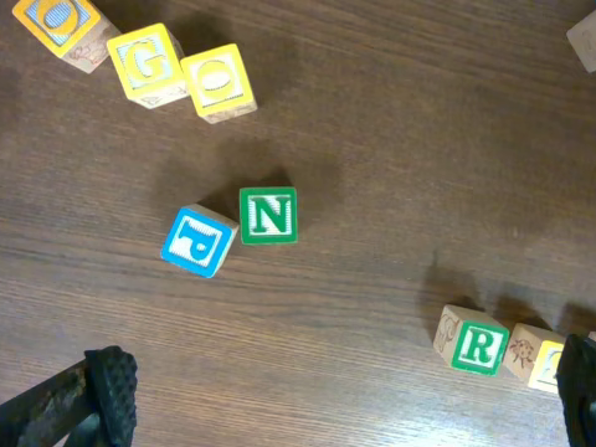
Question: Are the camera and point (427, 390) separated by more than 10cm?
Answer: yes

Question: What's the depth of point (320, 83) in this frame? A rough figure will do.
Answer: 24cm

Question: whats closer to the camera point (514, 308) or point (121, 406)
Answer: point (121, 406)

